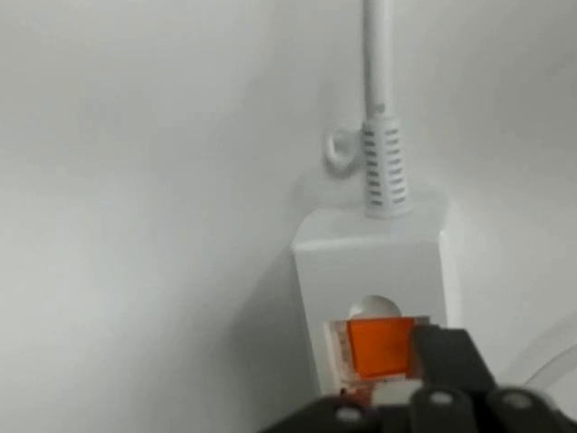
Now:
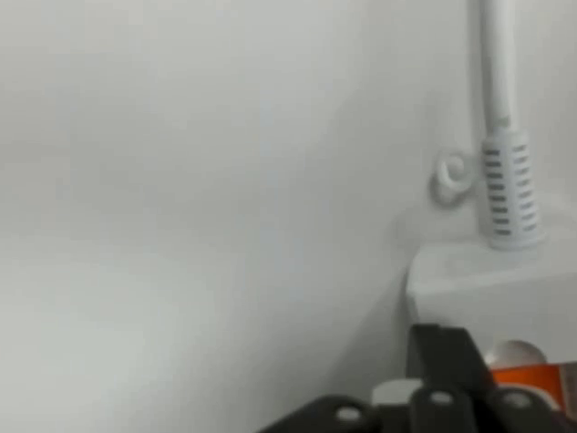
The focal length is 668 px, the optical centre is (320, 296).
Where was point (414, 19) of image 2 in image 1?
[310, 9]
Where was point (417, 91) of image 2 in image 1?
[311, 74]
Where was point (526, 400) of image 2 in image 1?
on the gripper
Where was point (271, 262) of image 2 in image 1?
[181, 218]
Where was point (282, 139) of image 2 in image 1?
[192, 106]
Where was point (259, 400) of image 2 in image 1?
[168, 341]
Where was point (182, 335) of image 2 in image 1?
[100, 279]
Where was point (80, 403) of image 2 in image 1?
[5, 336]
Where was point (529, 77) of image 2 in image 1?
[407, 70]
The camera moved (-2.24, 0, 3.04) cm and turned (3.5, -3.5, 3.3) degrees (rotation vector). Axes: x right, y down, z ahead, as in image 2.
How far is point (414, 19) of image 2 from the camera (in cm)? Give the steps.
Same point in image 1: (310, 9)
Lens distortion: small
With the camera's turn undone = (310, 9) rotated by (-3.5, 3.5, -3.3) degrees = (336, 56)
Shift in x = 336 - 414 = -78 px
Pixels from centre = 336 - 320 = 16 px
Depth = (focal length · move right - pixels from centre · move ahead) / shift = (668 · (-2.24) - 16 · 3.04) / (-78) = (-1496.32 - 48.64) / (-78) = -1544.96 / (-78) = 19.8 cm
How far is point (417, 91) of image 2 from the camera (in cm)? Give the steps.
Same point in image 1: (311, 74)
Lens distortion: small
With the camera's turn undone = (311, 74) rotated by (-3.5, 3.5, -3.3) degrees = (340, 118)
Shift in x = 340 - 417 = -77 px
Pixels from centre = 340 - 320 = 20 px
Depth = (focal length · move right - pixels from centre · move ahead) / shift = (668 · (-2.24) - 20 · 3.04) / (-77) = (-1496.32 - 60.8) / (-77) = -1557.12 / (-77) = 20.2 cm
